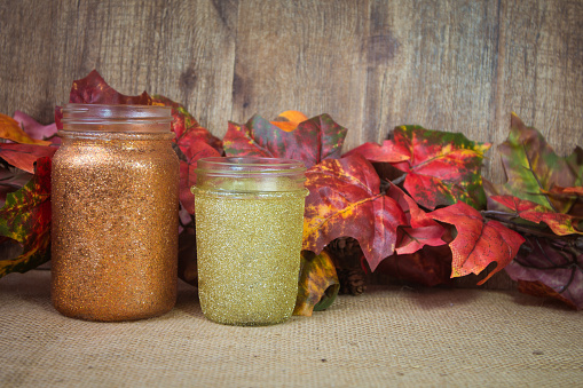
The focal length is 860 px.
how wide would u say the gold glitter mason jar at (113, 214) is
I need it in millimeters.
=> About 73 mm
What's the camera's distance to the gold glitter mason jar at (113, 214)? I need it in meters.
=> About 0.513 m
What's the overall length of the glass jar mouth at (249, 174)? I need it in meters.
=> About 0.066 m
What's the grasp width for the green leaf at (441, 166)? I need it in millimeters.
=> About 79 mm
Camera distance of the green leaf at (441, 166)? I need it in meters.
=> About 0.610 m
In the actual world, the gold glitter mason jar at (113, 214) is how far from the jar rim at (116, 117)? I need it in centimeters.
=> About 5.9 cm
